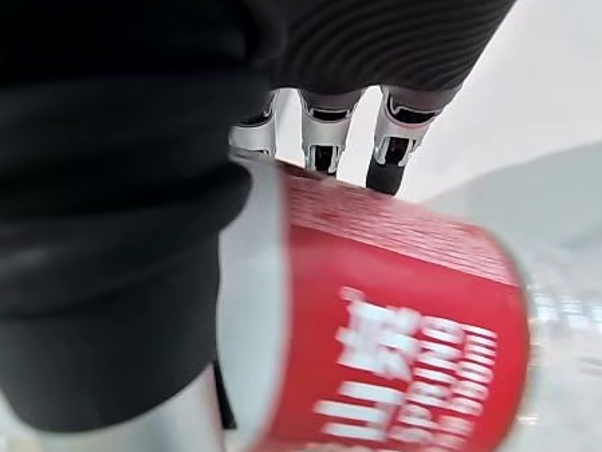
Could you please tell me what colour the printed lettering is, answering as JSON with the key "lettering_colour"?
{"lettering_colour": "white"}

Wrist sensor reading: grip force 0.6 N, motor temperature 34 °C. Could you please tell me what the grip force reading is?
The grip force reading is 0.6 N.

what depth is the bottle at 420,345 at
~8.9 centimeters

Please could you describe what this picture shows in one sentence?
A black robotic hand with metallic finger segments is close around a clear bottle with a red label, against a pale background.

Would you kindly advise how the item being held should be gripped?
Hold it firmly but gently so that its sides are not crushed.

